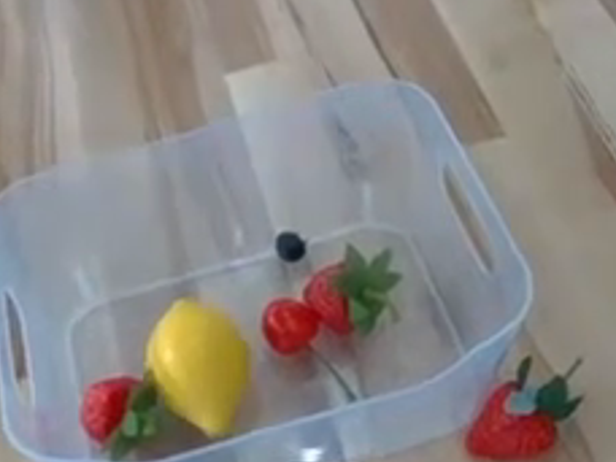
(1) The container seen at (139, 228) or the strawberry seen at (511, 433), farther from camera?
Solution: container
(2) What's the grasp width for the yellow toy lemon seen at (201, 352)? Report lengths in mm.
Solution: 45
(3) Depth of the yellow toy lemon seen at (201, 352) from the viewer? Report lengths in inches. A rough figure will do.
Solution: 14
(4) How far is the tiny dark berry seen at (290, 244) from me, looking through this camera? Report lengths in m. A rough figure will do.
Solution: 0.41
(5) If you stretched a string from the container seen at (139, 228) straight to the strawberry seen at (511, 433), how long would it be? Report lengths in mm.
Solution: 209
